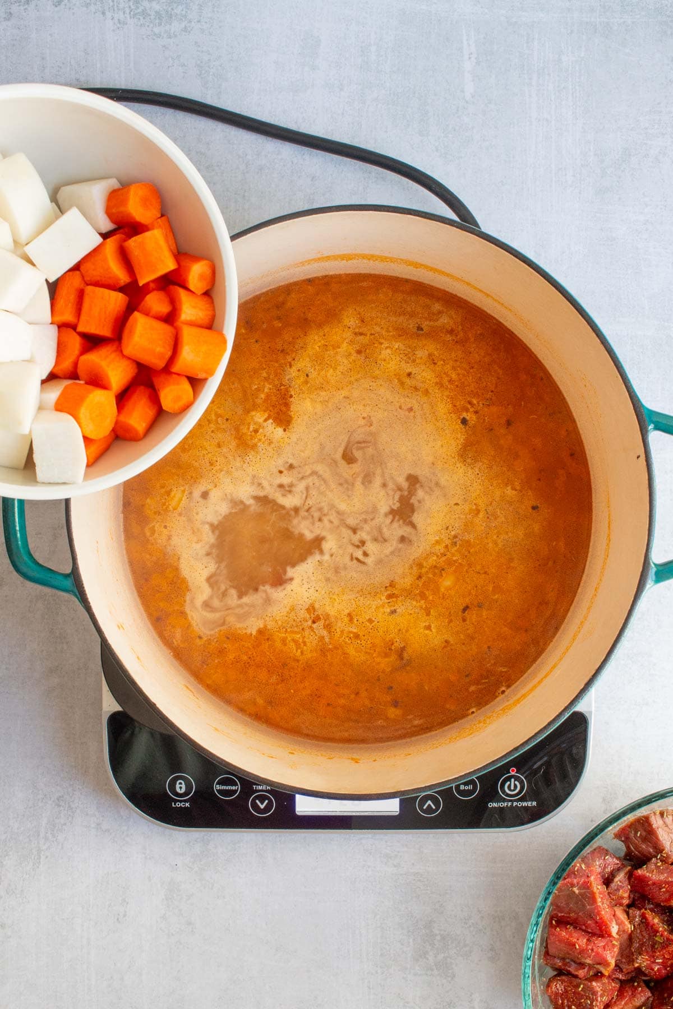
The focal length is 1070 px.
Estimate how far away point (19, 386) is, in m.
0.47
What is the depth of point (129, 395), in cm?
50.5
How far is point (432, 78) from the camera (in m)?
0.61
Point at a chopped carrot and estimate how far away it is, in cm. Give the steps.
Pixel: (88, 408)
Edge pixels: (61, 388), (113, 426)
Size in pixels = √((113 − 61)² + (426 − 388)²) = 64 px
Actual size ≈ 2.9 cm
Depth = focal length × actual size / size in pixels = 1070 × 2.9 / 64 = 48.5 cm
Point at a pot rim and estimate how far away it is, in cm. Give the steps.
Pixel: (639, 587)
Edge pixels: (291, 793), (534, 260)
Size in pixels = √((534 − 291)² + (793 − 260)²) = 586 px
Actual size ≈ 29.6 cm
Depth = focal length × actual size / size in pixels = 1070 × 29.6 / 586 = 54.0 cm
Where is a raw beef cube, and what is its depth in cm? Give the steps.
Pixel: (581, 947)
Edge pixels: (547, 934), (616, 958)
Size in pixels = √((616 − 547)² + (958 − 934)²) = 73 px
Actual size ≈ 3.9 cm
Depth = focal length × actual size / size in pixels = 1070 × 3.9 / 73 = 57.2 cm
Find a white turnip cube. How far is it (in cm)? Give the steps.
Pixel: (63, 244)
Edge pixels: (35, 265), (88, 223)
Size in pixels = √((88 − 35)² + (265 − 223)²) = 68 px
Actual size ≈ 3.1 cm
Depth = focal length × actual size / size in pixels = 1070 × 3.1 / 68 = 48.8 cm
